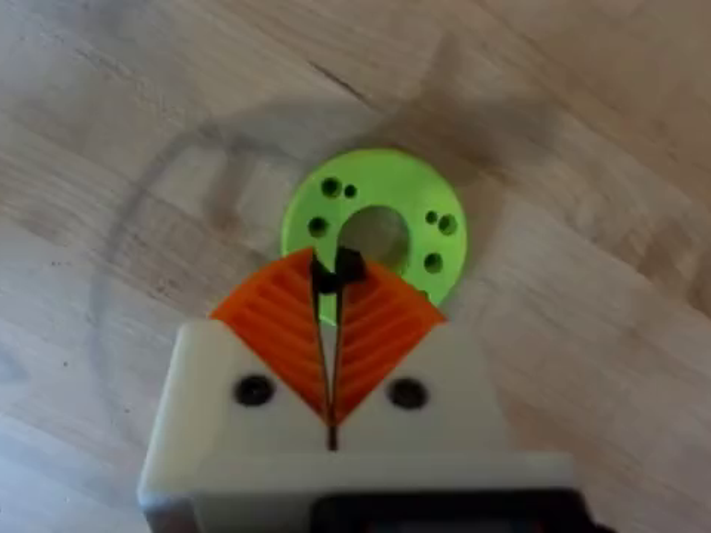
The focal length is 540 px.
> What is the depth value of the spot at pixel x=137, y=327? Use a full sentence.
The camera is separated from the spot at pixel x=137, y=327 by 26.7 cm.
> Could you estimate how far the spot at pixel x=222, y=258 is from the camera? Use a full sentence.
In this image, the depth of the spot at pixel x=222, y=258 is roughly 26.9 cm.
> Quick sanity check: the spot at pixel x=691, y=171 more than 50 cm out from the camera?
no
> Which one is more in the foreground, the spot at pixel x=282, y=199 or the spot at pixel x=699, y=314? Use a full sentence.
Of the spot at pixel x=282, y=199 and the spot at pixel x=699, y=314, the one in front from the camera's view is the spot at pixel x=282, y=199.
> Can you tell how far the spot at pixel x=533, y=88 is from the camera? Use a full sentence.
In this image, the depth of the spot at pixel x=533, y=88 is roughly 28.4 cm.
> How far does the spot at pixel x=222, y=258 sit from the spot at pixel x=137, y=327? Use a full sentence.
Measured point to point, the spot at pixel x=137, y=327 and the spot at pixel x=222, y=258 are 5.6 cm apart.
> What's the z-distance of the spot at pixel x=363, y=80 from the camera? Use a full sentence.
In this image, the depth of the spot at pixel x=363, y=80 is roughly 26.9 cm.
